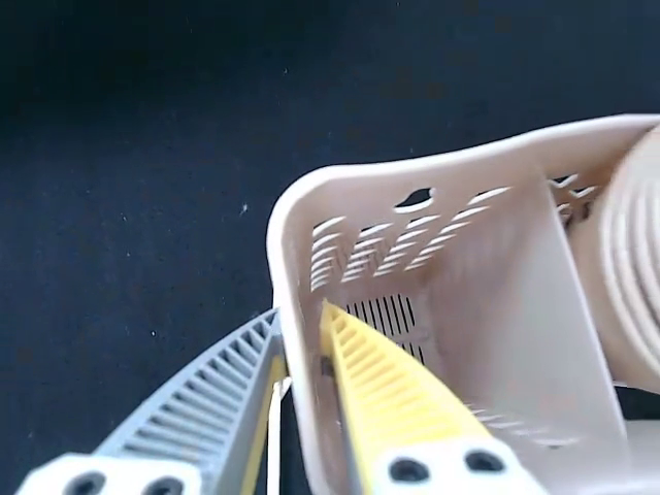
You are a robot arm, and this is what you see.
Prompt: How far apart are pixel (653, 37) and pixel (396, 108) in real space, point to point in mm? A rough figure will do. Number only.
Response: 177

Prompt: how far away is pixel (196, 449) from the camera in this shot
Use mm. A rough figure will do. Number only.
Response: 80

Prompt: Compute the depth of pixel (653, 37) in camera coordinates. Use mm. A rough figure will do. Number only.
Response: 299

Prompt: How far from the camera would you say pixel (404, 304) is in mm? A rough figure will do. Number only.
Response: 232

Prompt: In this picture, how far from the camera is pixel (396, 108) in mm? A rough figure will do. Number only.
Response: 282

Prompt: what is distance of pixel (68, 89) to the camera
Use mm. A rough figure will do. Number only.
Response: 281

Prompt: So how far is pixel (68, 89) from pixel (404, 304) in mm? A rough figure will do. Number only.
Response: 233

